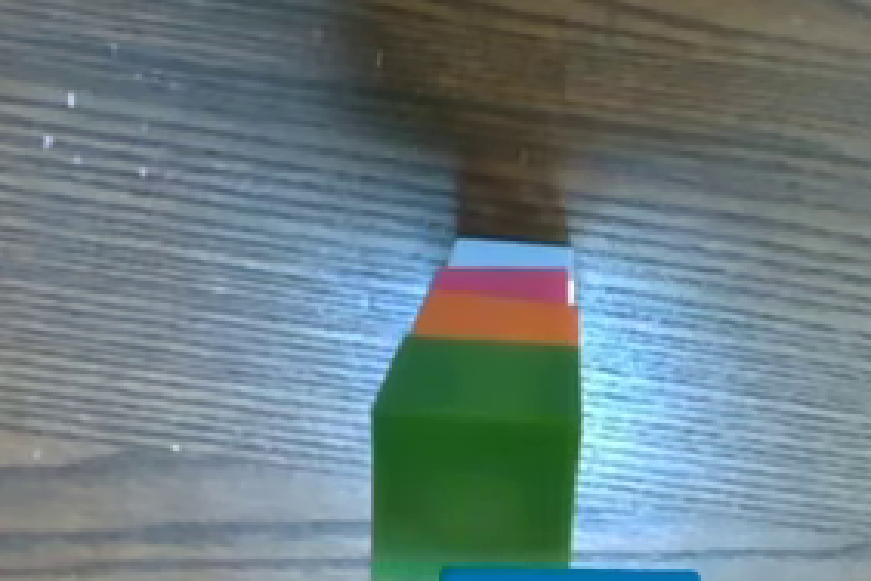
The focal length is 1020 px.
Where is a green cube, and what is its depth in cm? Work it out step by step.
Location: (480, 400)
Endpoints: (375, 460), (576, 460)
Size in pixels = 576 − 375 = 201 px
Actual size ≈ 2.6 cm
Distance from the camera = focal length × actual size / size in pixels = 1020 × 2.6 / 201 = 13.2 cm
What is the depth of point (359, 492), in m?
0.24
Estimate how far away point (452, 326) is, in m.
0.15
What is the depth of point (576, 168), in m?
0.22
